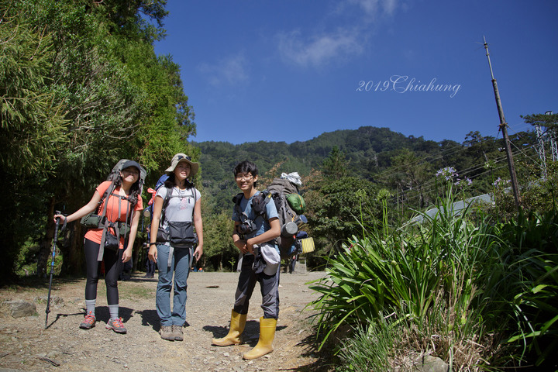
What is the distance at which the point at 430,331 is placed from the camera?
8.12 ft

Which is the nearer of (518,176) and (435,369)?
(435,369)

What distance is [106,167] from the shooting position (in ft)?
35.6

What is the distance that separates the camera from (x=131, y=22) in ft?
51.2

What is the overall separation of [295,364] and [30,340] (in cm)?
258

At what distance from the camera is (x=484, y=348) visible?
2361mm

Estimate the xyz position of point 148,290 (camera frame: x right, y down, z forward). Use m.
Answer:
(-3.14, 2.51, 8.78)

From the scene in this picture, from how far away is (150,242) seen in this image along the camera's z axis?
423 cm

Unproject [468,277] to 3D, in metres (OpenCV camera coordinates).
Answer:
(1.39, 0.68, 2.69)

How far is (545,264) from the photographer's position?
7.81 ft

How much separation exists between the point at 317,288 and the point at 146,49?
14396mm

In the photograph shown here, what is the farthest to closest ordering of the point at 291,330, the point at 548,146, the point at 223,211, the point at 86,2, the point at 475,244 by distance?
the point at 223,211
the point at 548,146
the point at 86,2
the point at 291,330
the point at 475,244

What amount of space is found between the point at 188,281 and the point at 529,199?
11.2 meters

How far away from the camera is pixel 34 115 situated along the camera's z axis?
616 centimetres

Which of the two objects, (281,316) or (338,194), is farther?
(338,194)

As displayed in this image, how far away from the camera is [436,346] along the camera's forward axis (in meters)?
2.44

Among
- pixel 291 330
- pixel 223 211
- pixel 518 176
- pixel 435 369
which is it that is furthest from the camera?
pixel 223 211

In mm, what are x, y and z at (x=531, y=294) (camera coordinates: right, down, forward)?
(1601, 686, 2318)

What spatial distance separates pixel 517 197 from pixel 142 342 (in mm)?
7283

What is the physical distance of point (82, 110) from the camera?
955 cm

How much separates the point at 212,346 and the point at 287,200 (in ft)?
6.21

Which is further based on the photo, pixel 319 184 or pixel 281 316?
pixel 319 184

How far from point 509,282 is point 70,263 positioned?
14.9m
